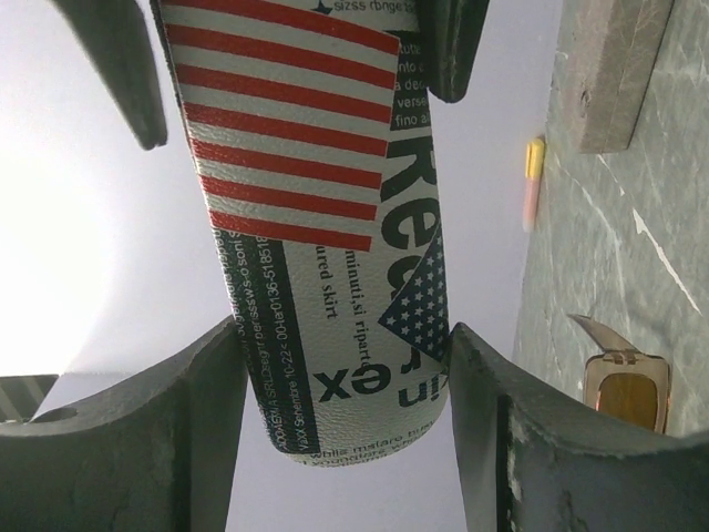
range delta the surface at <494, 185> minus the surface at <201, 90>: 20.0 inches
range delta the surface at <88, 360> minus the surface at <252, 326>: 29.7 inches
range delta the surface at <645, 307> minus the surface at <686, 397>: 1.9 inches
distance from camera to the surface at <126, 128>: 23.7 inches
